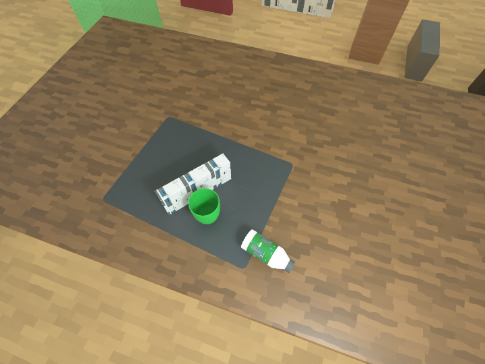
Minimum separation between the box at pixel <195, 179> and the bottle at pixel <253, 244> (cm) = 16.7
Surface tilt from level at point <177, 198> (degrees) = 90
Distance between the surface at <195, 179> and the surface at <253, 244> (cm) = 21.3
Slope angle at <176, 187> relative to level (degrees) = 1
